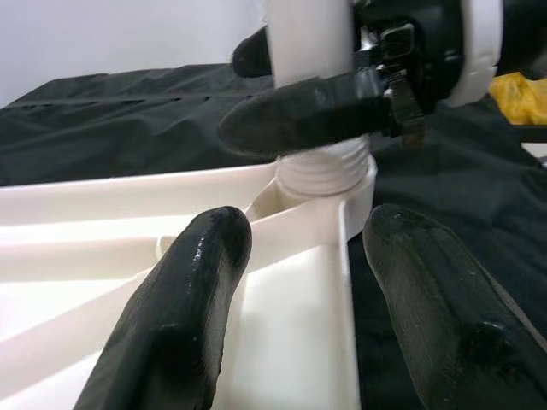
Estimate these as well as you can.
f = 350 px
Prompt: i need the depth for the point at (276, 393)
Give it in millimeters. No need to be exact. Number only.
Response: 132

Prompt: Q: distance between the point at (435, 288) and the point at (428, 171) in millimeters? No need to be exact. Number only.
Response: 190

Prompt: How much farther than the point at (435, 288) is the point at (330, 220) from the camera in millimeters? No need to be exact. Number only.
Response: 121

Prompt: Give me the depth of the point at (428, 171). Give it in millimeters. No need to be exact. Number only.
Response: 234

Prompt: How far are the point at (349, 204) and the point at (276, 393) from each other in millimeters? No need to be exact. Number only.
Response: 96

